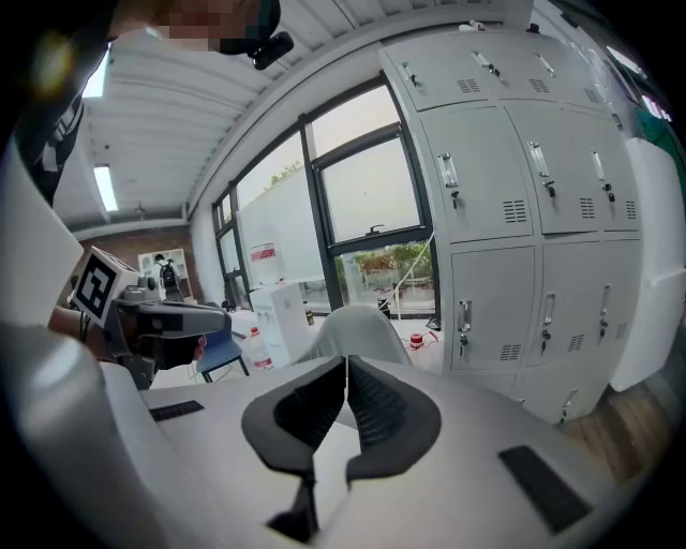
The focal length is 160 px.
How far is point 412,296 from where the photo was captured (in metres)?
1.375

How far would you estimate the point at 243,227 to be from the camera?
88.94 inches

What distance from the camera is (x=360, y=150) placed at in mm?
1221

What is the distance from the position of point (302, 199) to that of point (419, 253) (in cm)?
128.4

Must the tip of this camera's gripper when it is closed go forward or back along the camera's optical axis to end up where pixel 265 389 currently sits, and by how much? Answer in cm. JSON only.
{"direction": "back", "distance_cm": 4.5}

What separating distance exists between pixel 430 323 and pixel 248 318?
93.39 inches

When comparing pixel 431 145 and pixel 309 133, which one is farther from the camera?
pixel 309 133

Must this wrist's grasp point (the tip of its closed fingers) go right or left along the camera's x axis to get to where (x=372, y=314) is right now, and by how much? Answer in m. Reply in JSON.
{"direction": "right", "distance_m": 0.098}

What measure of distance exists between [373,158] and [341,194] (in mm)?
428

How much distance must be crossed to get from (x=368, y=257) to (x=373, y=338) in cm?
101.9

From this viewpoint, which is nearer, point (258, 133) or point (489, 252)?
point (489, 252)

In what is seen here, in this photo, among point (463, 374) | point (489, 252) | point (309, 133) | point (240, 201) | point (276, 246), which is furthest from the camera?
point (240, 201)

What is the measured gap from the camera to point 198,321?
0.482ft

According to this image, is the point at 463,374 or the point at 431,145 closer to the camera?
the point at 431,145

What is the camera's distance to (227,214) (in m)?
2.532

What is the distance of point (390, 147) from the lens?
110.2 cm

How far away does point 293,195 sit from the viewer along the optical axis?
166.4cm

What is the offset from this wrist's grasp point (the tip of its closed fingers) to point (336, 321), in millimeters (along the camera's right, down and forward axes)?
(-31, 125, 500)

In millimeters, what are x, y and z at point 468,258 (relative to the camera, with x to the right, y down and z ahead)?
(371, -48, 420)

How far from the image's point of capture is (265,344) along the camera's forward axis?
4.123ft

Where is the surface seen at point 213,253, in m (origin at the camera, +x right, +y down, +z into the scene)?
(-2.649, -0.427, 2.711)

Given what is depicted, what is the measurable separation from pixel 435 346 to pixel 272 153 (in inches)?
105.06

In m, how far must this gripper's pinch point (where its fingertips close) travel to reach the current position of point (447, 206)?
0.514

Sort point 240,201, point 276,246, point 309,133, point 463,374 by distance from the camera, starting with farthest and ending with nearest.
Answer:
point 240,201 > point 309,133 > point 276,246 > point 463,374

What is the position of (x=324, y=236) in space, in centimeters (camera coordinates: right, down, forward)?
(-20.6, -36.5, 150.4)

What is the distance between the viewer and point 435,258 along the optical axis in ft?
3.631

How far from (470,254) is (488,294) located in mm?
139
